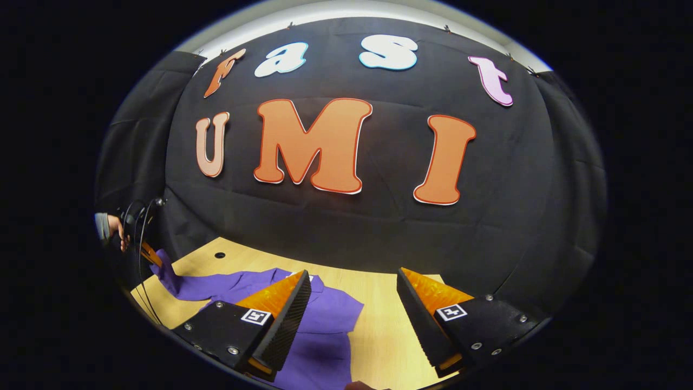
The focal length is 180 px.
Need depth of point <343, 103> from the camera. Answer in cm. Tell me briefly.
Somewhere near 40.1 cm.
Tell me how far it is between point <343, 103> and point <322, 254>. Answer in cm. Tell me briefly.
Roughly 59.5 cm in a straight line.
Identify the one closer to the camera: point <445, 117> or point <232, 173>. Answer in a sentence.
The closer one is point <445, 117>.
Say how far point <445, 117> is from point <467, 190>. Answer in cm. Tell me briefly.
About 26.1 cm.
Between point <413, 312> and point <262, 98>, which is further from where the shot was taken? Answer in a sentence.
It would be point <262, 98>.
